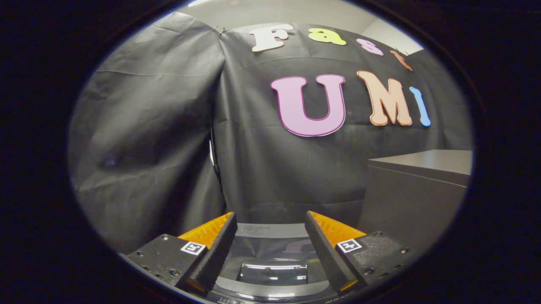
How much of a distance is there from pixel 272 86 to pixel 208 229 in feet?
1.99

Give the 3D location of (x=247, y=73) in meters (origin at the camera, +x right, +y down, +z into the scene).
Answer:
(-0.132, -0.465, 0.538)

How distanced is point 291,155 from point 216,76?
515mm

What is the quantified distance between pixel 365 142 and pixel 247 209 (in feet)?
2.04

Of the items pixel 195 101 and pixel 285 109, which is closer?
pixel 195 101

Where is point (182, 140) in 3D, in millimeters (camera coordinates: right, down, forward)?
(-301, -63, 378)

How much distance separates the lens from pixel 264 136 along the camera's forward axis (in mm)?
576

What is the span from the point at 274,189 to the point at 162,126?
0.52 m

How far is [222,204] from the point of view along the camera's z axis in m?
0.51

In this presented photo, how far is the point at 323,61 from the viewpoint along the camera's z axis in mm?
451

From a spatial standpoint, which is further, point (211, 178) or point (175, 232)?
point (211, 178)

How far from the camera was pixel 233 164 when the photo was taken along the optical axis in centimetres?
50.9

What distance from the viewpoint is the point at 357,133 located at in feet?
1.64

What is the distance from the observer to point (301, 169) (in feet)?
1.87

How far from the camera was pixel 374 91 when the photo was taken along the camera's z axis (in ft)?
1.37

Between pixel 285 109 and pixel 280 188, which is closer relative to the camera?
pixel 285 109

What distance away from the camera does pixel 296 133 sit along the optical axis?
553mm
